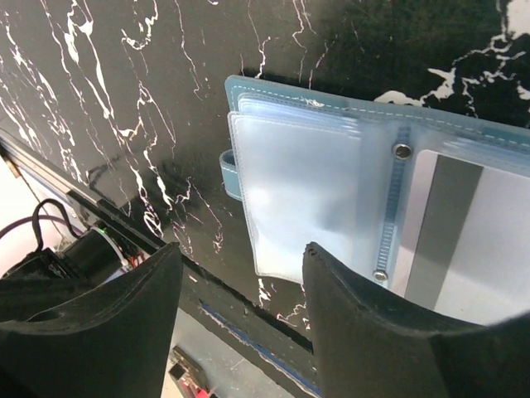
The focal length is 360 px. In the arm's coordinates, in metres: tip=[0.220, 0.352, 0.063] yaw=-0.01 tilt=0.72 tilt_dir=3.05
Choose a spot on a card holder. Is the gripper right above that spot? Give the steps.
Card holder: pixel (463, 227)
Where the gripper would land: (284, 207)
Offset right in the image: about 0.066 m
Offset up in the image: about 0.029 m (as if seen from straight overhead; perspective puts the point's pixel below the landing spot)
Image right, in the arm's axes = (cos(yaw), sin(yaw)) = (cos(-0.01), sin(-0.01)) = (1.000, -0.010)
Image up, in the arm's axes = (-sin(yaw), cos(yaw)) = (0.010, 1.000)
Move = offset right * image right + offset up * image up = 0.066 * (1.000, -0.010) + 0.029 * (0.010, 1.000) = (0.066, 0.028) m
Goal = tip + move = (0.220, 0.352) + (0.066, 0.028) = (0.286, 0.380) m
Distance to move = sqrt(0.066^2 + 0.028^2) = 0.072 m
Lined up (within 0.02 m)? 0.072 >= 0.02, so no
